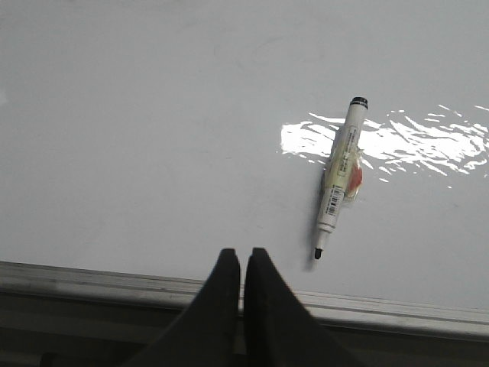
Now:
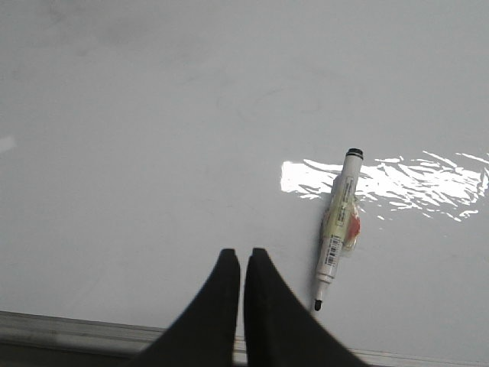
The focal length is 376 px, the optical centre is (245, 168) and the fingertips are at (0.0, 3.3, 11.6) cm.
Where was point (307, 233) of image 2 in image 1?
[308, 185]
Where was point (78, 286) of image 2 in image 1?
[76, 236]
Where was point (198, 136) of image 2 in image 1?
[195, 87]
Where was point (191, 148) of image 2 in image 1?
[188, 100]
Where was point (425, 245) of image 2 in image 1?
[429, 196]
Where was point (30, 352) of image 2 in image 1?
[30, 301]
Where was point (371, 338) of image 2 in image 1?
[371, 285]
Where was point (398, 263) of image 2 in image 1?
[400, 213]
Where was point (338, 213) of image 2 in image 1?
[341, 163]
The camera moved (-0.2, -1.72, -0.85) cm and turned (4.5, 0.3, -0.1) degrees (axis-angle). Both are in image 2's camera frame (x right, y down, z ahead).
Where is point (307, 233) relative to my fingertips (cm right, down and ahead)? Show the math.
Same point in image 1: (308, 185)
Lens distortion: small
Corrected for the turn = (308, 185) rotated by (-4.5, -0.3, 0.1) degrees = (306, 215)
Shift in y = 215 - 233 = -18 px
Pixels from centre = 215 - 168 = 47 px
Depth = (focal length · move down - pixels from centre · move ahead) / shift = (376 · (-1.72) - 47 · (-0.85)) / (-18) = (-646.72 - (-39.95)) / (-18) = -606.77 / (-18) = 33.7 cm
Right of the camera = (x - centre x) · depth / focal length = (307 - 245) · 33.7 / 376 = 5.6 cm
Down from the camera = (y - centre y) · depth / focal length = (233 - 168) · 33.7 / 376 = 5.8 cm
From the fingertips = (right, down, depth) - fingertips = (5.6, 5.8, 33.7) - (0.0, 3.3, 11.6) = (5.6, 2.5, 22.1) cm
Between the fingers? no
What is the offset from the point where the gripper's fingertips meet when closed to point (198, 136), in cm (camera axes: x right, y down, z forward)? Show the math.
Same point in image 1: (195, 87)
Lens distortion: small
Corrected for the turn = (195, 87) rotated by (-4.5, -0.3, 0.1) degrees = (194, 117)
Shift in y = 117 - 136 = -19 px
Pixels from centre = 117 - 168 = -51 px
Depth = (focal length · move down - pixels from centre · move ahead) / shift = (376 · (-1.72) - (-51) · (-0.85)) / (-19) = (-646.72 - 43.35) / (-19) = -690.07 / (-19) = 36.3 cm
Right of the camera = (x - centre x) · depth / focal length = (198 - 245) · 36.3 / 376 = -4.5 cm
Down from the camera = (y - centre y) · depth / focal length = (136 - 168) · 36.3 / 376 = -3.1 cm
From the fingertips = (right, down, depth) - fingertips = (-4.5, -3.1, 36.3) - (0.0, 3.3, 11.6) = (-4.5, -6.4, 24.7) cm
Between the fingers? no
